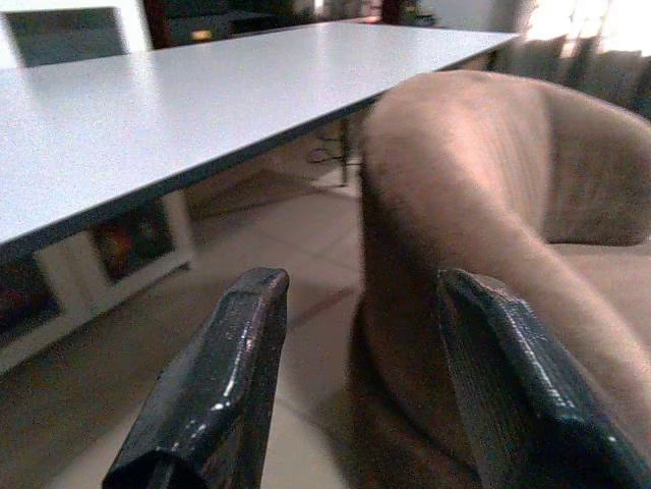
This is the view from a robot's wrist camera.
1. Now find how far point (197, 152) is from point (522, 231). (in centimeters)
33.7 cm or so.
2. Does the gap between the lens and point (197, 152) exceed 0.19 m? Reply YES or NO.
YES
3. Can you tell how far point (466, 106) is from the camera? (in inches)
Roughly 26.0 in from the viewpoint.
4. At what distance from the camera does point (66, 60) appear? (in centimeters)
About 90.0 cm from the camera.
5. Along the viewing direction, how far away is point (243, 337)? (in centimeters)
About 6.7 cm from the camera.
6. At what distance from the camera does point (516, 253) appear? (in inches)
I'd say 15.2 in.
